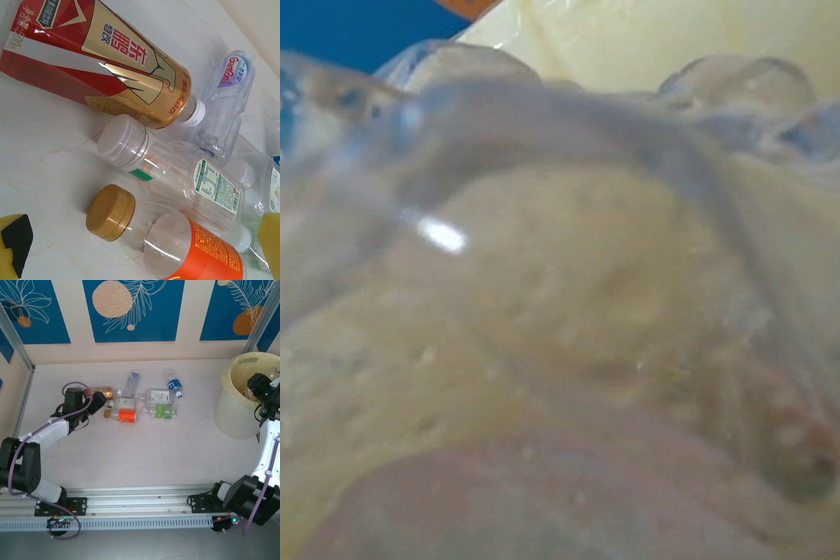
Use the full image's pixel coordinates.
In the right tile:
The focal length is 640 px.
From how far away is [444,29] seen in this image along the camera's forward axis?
1.531ft

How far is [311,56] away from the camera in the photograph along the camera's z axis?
43.9cm

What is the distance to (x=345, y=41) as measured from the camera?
443 millimetres

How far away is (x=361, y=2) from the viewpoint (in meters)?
0.433

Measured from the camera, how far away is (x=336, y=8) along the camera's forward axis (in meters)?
0.428

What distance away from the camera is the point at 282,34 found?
0.424 m
